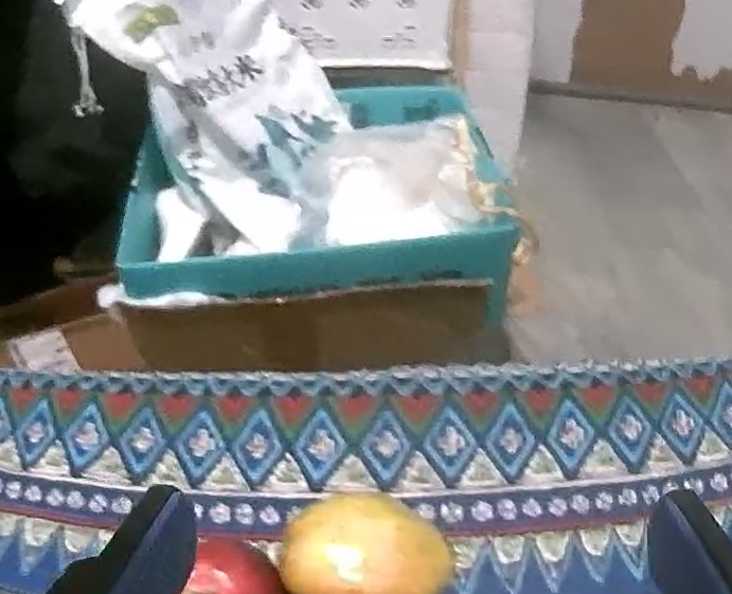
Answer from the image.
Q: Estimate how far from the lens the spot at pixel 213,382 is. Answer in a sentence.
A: The depth of the spot at pixel 213,382 is 15.3 inches.
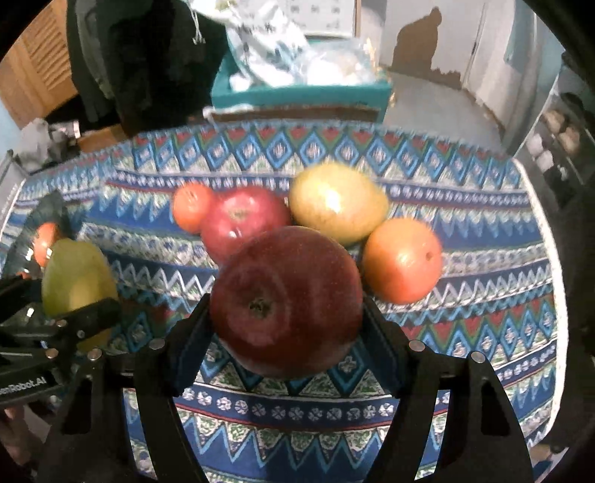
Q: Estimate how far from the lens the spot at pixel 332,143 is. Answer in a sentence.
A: The depth of the spot at pixel 332,143 is 9.3 inches.
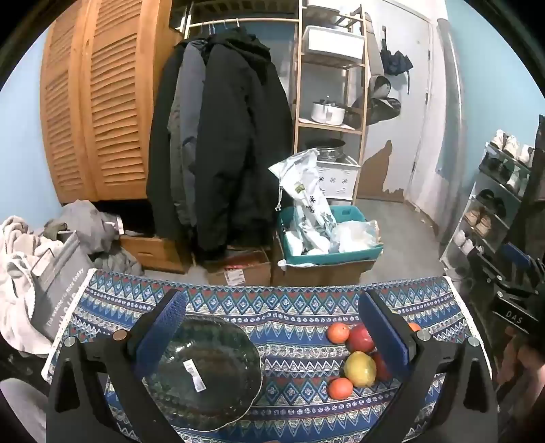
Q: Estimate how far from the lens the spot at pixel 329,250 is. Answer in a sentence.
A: The depth of the spot at pixel 329,250 is 27.6 inches.
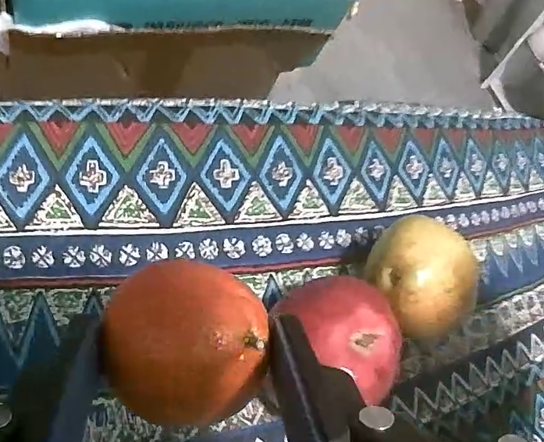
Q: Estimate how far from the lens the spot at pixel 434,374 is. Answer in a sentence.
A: The depth of the spot at pixel 434,374 is 11.1 inches.
